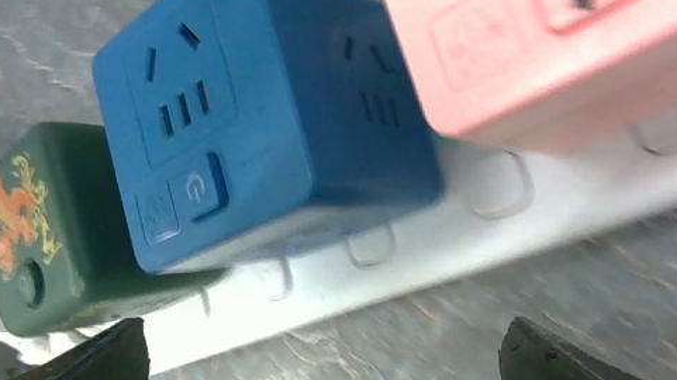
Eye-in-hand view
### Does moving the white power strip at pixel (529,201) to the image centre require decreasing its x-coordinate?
yes

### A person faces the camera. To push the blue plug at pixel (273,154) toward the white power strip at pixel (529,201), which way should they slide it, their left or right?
left

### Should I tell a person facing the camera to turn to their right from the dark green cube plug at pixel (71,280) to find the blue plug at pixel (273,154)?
no

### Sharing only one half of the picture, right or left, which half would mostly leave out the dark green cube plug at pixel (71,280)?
right

